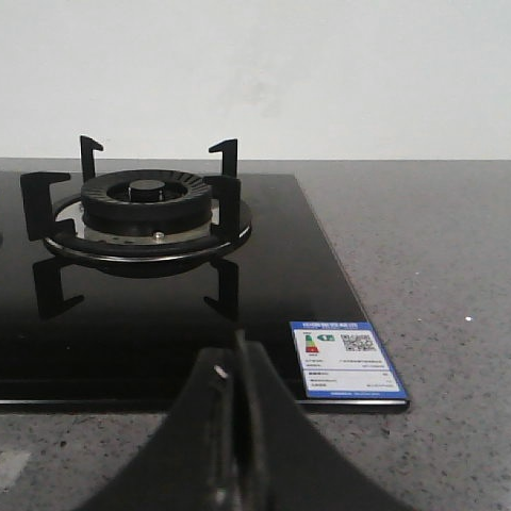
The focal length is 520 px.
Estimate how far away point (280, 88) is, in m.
0.685
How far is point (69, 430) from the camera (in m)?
0.229
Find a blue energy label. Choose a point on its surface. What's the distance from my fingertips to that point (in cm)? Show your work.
Where the fingertips would meet: at (235, 387), depth ≈ 11.7 cm
Blue energy label: at (348, 359), depth ≈ 26.6 cm
Ahead = object depth - fingertip depth = 26.6 - 11.7 = 14.9 cm
Right of the fingertips ≈ 6.1 cm
Down from the fingertips ≈ 2.7 cm
Total distance = √(ahead² + right² + down²) = √(14.9² + 6.1² + 2.7²) = 16.3 cm
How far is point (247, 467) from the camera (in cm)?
8.3
